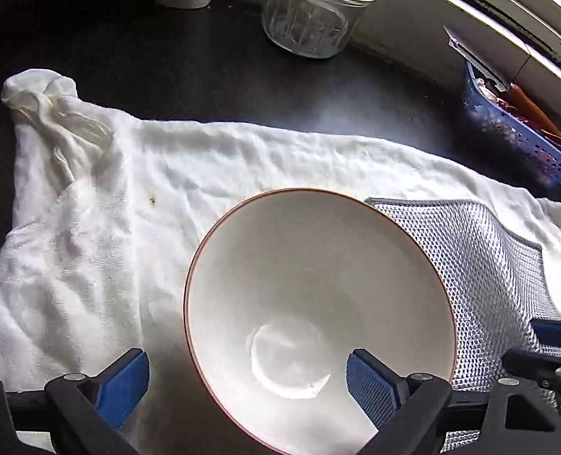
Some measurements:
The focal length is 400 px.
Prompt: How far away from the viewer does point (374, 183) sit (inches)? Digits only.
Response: 11.0

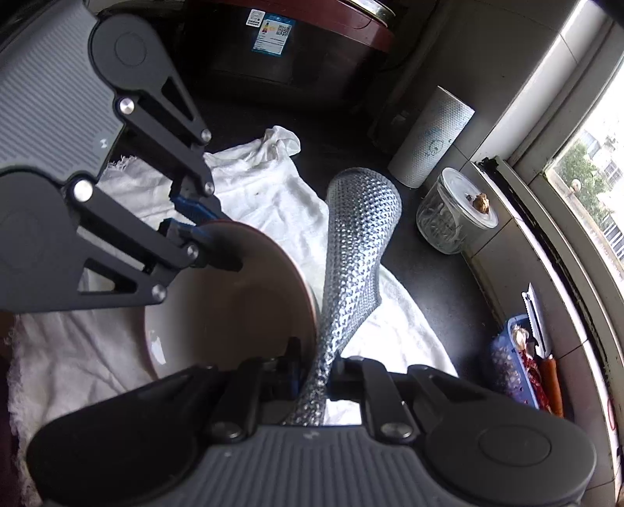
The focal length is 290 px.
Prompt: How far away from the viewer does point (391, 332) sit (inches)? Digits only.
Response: 10.0

